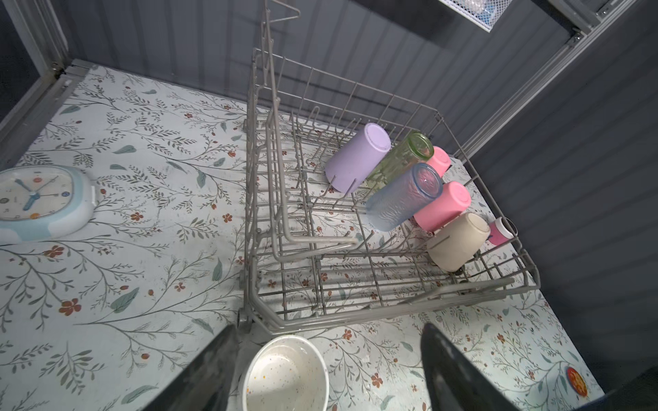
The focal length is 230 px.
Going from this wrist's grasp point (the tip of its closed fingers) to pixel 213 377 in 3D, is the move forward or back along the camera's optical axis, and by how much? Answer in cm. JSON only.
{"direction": "back", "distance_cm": 1.9}

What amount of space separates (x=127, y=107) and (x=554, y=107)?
1095 mm

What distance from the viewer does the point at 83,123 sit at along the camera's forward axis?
1.319 ft

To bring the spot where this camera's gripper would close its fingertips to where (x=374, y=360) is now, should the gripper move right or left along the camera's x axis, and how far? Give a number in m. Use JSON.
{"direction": "right", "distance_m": 0.074}

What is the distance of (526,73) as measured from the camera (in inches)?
27.81

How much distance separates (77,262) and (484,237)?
2.053 ft

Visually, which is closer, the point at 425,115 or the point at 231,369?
the point at 231,369

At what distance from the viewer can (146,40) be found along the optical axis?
0.494 metres

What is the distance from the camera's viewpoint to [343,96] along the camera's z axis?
0.675 m

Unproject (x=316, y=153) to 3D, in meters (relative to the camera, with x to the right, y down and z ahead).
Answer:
(-0.033, -0.127, 0.596)

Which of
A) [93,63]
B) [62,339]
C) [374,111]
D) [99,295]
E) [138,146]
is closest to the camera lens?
[62,339]

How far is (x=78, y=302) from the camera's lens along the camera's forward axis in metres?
0.278

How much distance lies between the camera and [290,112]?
65.0 cm

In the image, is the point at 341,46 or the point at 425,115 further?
the point at 425,115

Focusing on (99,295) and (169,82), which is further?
(169,82)

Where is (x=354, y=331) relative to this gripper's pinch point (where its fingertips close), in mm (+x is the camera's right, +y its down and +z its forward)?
(43, 146, 293)

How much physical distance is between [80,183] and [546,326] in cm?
97.0

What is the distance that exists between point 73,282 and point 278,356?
0.887 ft

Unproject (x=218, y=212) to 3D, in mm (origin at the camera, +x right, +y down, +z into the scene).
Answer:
(-197, 12, 408)

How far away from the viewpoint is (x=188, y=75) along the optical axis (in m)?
0.560

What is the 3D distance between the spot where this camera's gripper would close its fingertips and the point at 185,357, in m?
0.293

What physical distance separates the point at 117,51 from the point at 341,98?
0.528 metres

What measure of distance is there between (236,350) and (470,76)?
85.9 centimetres

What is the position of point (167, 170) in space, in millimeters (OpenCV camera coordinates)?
(-292, -59, 415)

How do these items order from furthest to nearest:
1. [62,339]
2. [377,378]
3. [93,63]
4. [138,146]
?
[93,63] > [138,146] > [377,378] > [62,339]

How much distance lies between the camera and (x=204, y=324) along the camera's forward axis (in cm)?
31.3

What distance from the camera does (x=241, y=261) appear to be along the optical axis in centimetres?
37.7
